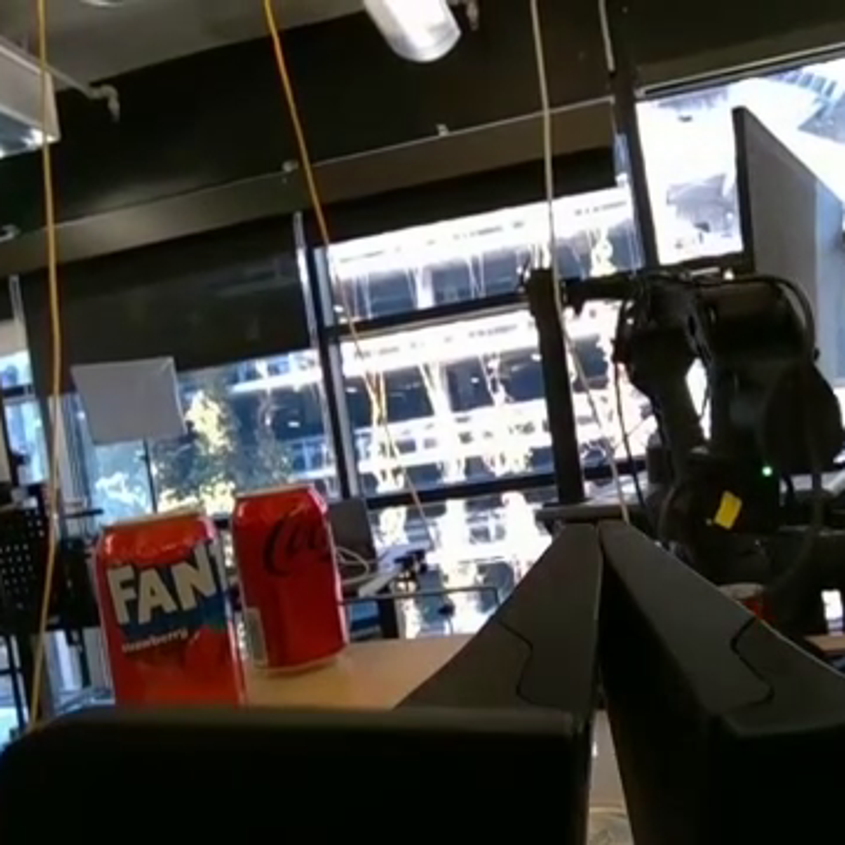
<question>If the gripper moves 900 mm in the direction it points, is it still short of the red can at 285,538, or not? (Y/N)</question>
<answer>N.</answer>
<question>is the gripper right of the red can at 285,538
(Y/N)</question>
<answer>Y.</answer>
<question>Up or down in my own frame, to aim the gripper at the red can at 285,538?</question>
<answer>Down.</answer>
